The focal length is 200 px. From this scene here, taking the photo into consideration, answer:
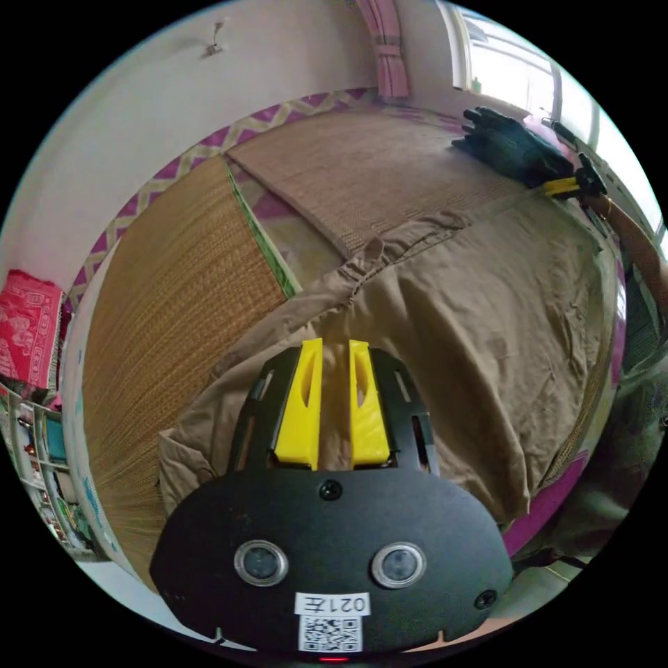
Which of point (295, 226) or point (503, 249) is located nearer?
point (503, 249)

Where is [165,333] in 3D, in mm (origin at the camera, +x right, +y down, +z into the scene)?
(-331, -12, 289)

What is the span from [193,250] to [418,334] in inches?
19.73

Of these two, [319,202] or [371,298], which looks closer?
[371,298]

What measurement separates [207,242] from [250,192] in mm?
227

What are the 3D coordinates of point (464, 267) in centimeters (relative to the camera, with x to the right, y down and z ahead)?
(17.5, -9.9, 22.6)

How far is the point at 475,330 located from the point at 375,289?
130mm

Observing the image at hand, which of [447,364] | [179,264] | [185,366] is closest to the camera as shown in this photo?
[447,364]

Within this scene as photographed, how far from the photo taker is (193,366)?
252 mm

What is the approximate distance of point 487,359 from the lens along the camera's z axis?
18.3cm

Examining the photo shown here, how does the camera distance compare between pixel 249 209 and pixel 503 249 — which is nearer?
pixel 503 249

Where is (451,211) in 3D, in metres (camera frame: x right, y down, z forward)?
(0.208, -0.235, 0.278)

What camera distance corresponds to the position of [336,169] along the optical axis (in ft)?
1.321

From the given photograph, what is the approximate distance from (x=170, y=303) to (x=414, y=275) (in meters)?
0.451

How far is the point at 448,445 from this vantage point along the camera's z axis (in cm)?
15.7

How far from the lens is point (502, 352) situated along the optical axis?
184 mm

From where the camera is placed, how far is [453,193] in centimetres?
30.4

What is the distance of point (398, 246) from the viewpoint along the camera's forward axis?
24.2 cm

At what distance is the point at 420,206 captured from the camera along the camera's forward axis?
0.299 meters

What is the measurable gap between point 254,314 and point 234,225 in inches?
10.30

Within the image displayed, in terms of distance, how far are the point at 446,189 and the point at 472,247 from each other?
0.202 meters

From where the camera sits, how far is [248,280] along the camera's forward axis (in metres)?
0.286

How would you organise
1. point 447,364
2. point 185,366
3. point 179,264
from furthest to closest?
1. point 179,264
2. point 185,366
3. point 447,364
